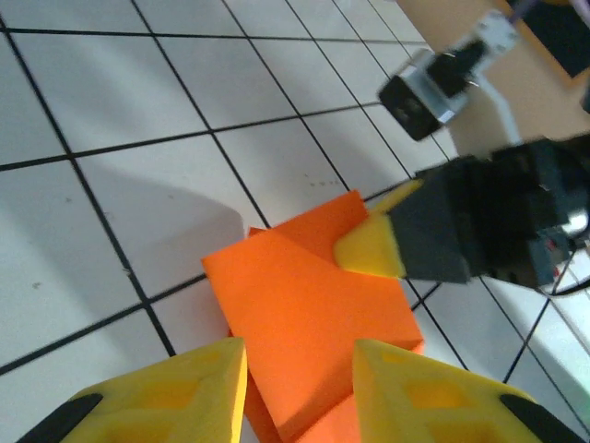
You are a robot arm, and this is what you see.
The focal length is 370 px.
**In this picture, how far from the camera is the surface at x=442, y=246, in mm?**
183 mm.

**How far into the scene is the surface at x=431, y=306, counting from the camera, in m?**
Estimated at 0.317 m.

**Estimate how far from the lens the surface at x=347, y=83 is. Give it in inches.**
Somewhere near 16.5 in.

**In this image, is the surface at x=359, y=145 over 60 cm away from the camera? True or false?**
false

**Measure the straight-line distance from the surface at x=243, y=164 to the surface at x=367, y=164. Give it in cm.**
It comes to 14.1 cm.

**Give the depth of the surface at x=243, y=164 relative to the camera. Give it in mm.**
About 282 mm from the camera.

